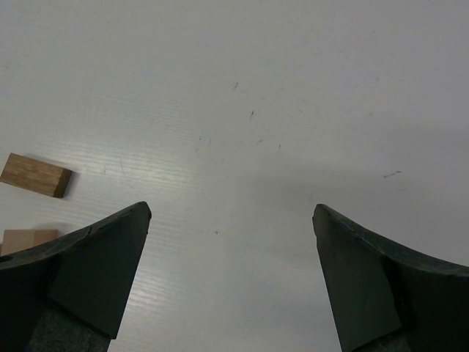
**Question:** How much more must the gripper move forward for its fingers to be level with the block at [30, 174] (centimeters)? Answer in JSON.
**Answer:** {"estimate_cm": 9.4}

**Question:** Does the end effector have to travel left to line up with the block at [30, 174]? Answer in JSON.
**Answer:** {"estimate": true}

